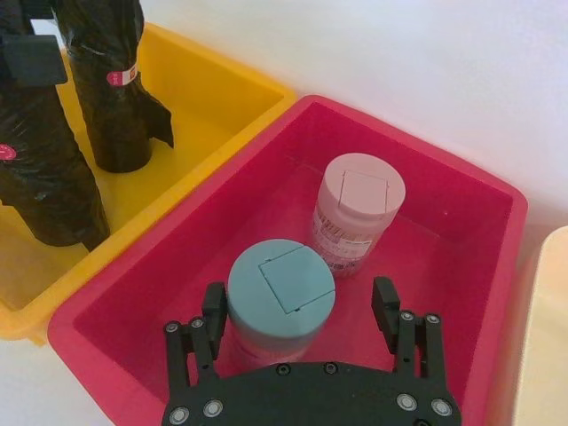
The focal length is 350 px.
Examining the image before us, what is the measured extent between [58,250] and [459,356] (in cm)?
25.8

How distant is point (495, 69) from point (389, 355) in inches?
7.64

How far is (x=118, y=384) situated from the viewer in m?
0.141

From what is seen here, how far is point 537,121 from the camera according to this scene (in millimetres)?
219

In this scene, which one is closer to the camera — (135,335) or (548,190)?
(135,335)

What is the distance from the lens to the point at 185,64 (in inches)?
12.39

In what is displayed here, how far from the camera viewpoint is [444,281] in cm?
25.5

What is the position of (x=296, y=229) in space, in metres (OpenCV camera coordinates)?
(0.009, 0.013, 0.277)

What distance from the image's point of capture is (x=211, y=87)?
31.4cm

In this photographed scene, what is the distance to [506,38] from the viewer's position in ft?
0.666

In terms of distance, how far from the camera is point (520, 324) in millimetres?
170

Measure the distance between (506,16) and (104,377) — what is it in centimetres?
27.5

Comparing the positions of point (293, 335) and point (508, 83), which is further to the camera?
point (508, 83)

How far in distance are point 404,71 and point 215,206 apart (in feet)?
0.536

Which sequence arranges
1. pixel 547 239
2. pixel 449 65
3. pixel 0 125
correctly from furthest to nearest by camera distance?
pixel 449 65, pixel 547 239, pixel 0 125

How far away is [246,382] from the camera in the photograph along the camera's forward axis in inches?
4.18

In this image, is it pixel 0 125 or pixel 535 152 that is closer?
pixel 0 125

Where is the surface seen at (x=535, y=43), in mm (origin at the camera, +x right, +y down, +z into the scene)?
(142, -97, 197)

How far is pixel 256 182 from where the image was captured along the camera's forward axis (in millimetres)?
251

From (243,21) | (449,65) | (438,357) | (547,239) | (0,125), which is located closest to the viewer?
(438,357)

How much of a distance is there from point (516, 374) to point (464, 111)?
169mm

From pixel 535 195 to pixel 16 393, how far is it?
1.149 feet

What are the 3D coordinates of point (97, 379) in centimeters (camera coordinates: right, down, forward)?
(-7.7, 6.8, 14.1)
